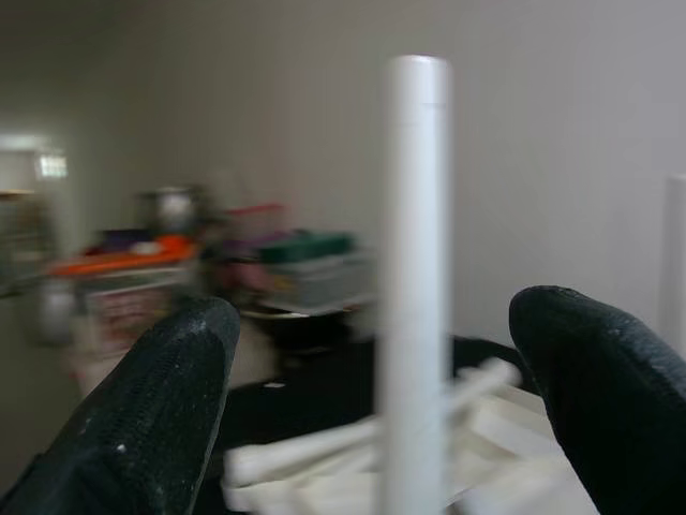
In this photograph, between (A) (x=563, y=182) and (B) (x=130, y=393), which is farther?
(A) (x=563, y=182)

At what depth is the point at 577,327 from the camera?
7.8 cm

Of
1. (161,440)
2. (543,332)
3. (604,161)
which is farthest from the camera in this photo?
(604,161)

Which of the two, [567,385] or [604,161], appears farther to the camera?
[604,161]

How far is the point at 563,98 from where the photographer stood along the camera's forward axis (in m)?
0.833

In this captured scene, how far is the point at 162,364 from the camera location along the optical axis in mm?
69

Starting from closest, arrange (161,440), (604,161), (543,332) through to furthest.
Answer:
(161,440)
(543,332)
(604,161)

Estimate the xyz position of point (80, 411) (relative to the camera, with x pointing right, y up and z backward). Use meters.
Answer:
(-0.038, -0.022, -0.062)

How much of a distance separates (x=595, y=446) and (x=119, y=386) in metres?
0.076

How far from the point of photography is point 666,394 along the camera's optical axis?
62mm

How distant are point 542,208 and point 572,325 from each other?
882 millimetres

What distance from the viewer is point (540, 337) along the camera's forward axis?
8.7 cm

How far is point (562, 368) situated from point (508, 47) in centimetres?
95.1

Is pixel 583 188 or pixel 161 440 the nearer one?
pixel 161 440

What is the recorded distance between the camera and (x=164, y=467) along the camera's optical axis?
6.3cm

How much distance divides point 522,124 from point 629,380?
3.004ft

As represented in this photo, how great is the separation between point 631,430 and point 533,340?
26 millimetres

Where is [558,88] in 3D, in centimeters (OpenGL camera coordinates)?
(40.6, 32.2, -83.6)

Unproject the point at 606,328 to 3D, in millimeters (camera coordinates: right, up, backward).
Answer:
(43, -12, -72)

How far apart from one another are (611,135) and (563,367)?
0.884m

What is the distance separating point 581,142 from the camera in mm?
826

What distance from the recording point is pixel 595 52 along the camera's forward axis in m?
0.802

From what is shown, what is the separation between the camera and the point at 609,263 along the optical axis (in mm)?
818
